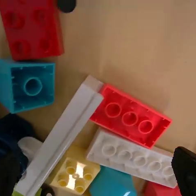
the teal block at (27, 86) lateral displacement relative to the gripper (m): left: 0.05
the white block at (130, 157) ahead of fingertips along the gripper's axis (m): 0.03
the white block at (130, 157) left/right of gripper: right
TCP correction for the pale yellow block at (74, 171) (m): left: 0.02, down: 0.04
